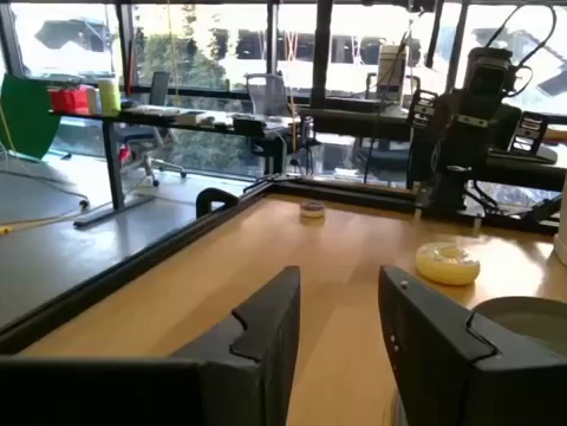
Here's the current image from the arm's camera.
Operator: More than 100 cm between the camera and pixel [370, 246]? Write 1 for yes and 0 for no.
Robot: 0
Operator: Is pixel [424, 111] nearer the camera than pixel [294, 180], or is it the reverse?
Robot: pixel [424, 111]
Operator: Which has the larger depth value, pixel [351, 130] or pixel [258, 49]?
Robot: pixel [258, 49]
Operator: Work out whether pixel [148, 212] or pixel [78, 110] is the more distant one.
Robot: pixel [148, 212]
